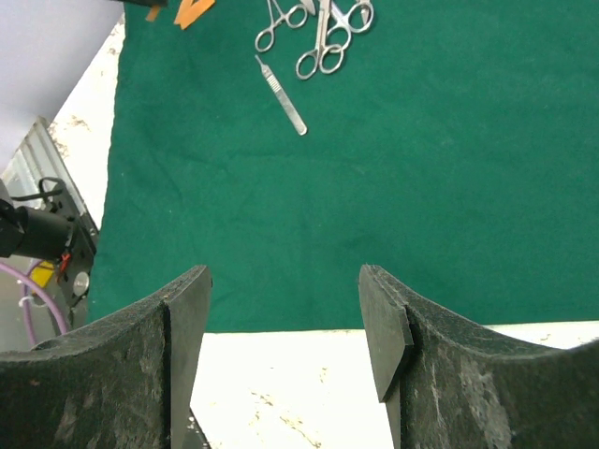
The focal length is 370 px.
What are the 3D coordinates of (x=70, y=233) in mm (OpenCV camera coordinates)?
(-302, 9, 479)

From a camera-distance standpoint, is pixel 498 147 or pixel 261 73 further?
pixel 261 73

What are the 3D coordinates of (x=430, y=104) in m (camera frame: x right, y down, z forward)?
(0.101, -0.095, 0.285)

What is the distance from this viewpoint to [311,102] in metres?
0.34

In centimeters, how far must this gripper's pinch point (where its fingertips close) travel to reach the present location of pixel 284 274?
16.5

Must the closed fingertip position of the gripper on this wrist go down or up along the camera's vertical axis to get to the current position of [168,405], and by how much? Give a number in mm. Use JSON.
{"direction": "down", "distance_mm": 30}

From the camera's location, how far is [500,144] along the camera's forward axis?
0.830 ft

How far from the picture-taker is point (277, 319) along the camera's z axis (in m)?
0.31

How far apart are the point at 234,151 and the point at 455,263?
239 mm

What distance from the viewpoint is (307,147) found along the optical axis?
33.4 centimetres

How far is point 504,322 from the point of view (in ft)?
0.74

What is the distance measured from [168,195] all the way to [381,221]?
0.25 metres

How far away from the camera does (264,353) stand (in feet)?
1.01

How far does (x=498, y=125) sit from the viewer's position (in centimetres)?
25.7

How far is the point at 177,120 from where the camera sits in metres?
0.44

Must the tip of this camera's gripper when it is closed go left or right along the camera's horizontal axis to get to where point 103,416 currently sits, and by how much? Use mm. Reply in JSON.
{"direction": "left", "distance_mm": 29}

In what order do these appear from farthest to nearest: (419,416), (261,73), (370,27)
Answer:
(261,73) → (370,27) → (419,416)

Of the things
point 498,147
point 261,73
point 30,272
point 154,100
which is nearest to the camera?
point 498,147

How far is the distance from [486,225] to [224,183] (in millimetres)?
242

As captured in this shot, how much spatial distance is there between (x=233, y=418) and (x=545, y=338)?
24.2 centimetres

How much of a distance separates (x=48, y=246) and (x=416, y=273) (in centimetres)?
44.7

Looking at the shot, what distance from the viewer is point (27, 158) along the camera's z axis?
627 millimetres

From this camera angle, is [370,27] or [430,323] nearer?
[430,323]

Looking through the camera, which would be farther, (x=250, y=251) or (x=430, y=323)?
(x=250, y=251)

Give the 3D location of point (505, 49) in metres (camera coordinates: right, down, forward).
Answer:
(0.149, -0.129, 0.266)

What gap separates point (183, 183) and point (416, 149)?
0.816ft

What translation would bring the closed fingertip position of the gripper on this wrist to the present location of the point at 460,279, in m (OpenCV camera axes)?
(0.113, 0.017, 0.096)
